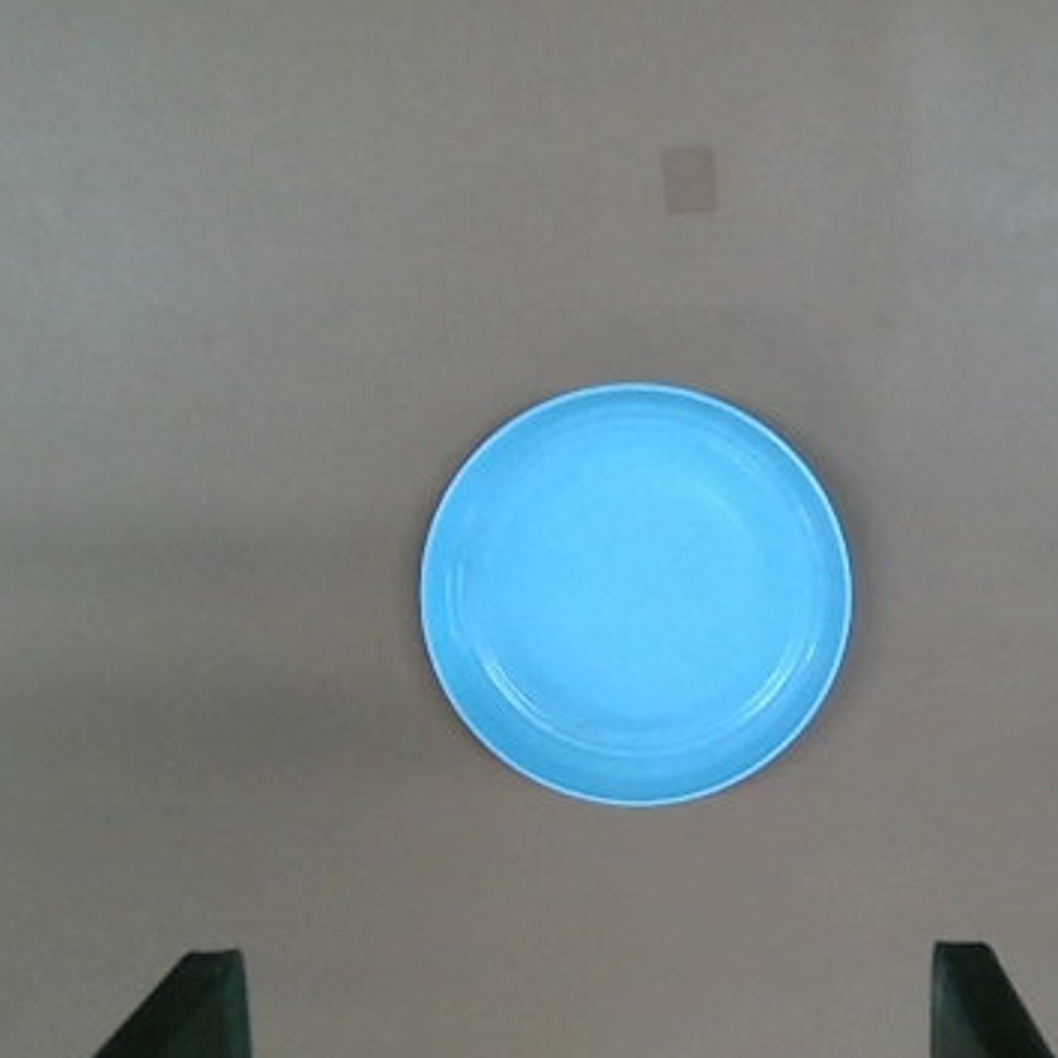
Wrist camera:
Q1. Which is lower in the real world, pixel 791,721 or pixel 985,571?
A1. Of pixel 791,721 and pixel 985,571, pixel 985,571 is lower.

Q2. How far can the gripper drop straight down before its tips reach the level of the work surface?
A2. The tool tip's height over the work surface is 39 centimetres.

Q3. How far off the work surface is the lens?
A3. The camera is 55 centimetres above the work surface.

